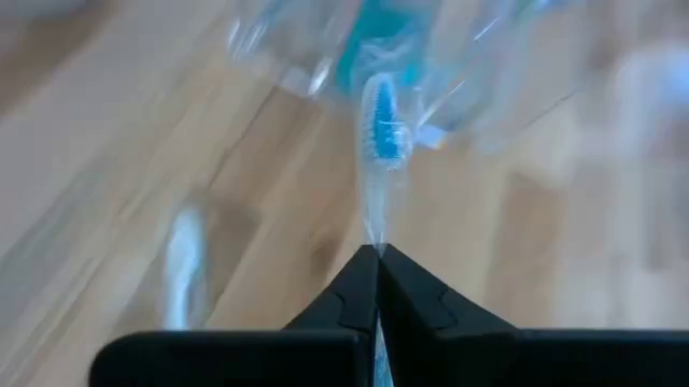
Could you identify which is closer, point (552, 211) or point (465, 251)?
point (465, 251)

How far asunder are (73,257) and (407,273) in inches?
6.05

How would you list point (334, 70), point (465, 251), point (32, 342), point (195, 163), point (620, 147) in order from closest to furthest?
point (32, 342) < point (195, 163) < point (465, 251) < point (334, 70) < point (620, 147)

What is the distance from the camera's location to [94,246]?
0.157 m

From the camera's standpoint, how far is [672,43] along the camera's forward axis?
1.223 feet

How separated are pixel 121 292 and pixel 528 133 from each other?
0.901 feet

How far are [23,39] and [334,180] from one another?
0.596 ft

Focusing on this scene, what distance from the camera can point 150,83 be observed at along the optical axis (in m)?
0.194

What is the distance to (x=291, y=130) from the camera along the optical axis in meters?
0.207

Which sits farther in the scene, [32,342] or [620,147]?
[620,147]

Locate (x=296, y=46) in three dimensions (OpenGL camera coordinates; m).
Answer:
(-0.033, 0.100, -0.231)

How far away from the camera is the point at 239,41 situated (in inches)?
8.70

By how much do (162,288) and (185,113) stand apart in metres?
0.095

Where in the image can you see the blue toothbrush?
(382,124)

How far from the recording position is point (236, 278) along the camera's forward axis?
0.168 meters

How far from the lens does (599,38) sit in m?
0.339

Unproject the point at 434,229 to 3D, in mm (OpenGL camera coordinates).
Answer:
(52, -19, -208)

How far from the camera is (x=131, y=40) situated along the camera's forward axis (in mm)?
201
